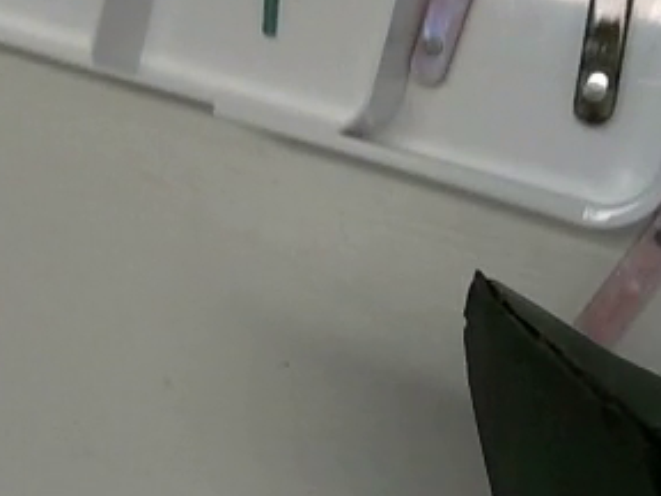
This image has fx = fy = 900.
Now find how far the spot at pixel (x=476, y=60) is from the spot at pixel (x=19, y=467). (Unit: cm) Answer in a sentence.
I get 25.1 centimetres.
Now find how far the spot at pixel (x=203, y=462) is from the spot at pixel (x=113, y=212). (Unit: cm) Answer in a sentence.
I get 10.3 centimetres.
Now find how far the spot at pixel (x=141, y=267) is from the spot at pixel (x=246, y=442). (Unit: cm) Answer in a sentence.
I get 7.8 centimetres.
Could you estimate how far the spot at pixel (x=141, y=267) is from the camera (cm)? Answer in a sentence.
It's about 34.6 centimetres away.
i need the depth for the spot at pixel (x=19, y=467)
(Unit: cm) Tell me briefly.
Maybe 37.8 centimetres.
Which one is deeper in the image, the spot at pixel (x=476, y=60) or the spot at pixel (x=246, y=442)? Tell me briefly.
The spot at pixel (x=246, y=442).
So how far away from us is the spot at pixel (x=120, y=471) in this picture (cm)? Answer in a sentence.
The spot at pixel (x=120, y=471) sits about 36.2 centimetres away.
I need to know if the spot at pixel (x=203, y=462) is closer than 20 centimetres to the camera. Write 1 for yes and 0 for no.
0
